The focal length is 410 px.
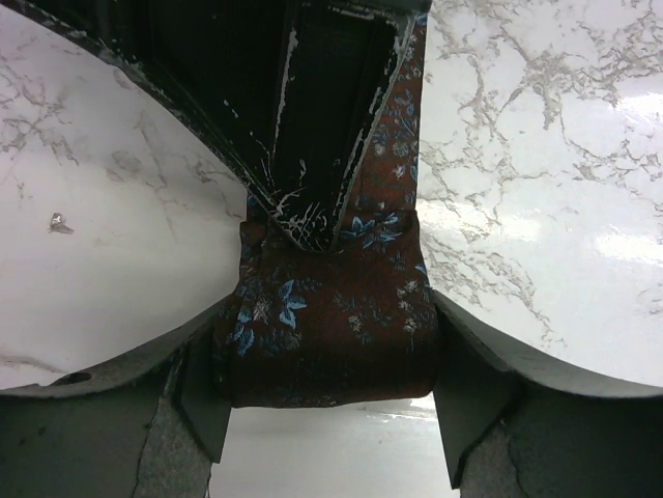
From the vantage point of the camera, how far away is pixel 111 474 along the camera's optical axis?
65mm

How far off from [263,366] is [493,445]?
62 millimetres

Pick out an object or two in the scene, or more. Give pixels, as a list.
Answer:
- tie (332, 332)

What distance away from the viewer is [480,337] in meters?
0.099

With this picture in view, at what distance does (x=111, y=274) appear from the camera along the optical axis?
0.507 ft

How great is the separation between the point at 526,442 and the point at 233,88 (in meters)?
0.101

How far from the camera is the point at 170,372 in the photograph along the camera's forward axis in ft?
0.269

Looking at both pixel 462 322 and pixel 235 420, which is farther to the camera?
pixel 235 420

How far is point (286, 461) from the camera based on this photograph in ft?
0.522

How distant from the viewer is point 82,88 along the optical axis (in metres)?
0.156

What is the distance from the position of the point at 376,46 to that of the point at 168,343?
83mm

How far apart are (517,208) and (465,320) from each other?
3.18 inches

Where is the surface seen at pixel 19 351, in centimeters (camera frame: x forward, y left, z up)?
(15.0, 11.9, -3.7)

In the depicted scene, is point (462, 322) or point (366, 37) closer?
point (366, 37)

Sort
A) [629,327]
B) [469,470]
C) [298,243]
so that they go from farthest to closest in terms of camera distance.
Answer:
[629,327]
[298,243]
[469,470]

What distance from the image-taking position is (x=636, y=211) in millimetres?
178

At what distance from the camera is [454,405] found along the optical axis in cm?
11.1

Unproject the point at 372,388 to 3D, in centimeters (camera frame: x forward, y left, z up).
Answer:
(11.9, -1.0, -4.0)
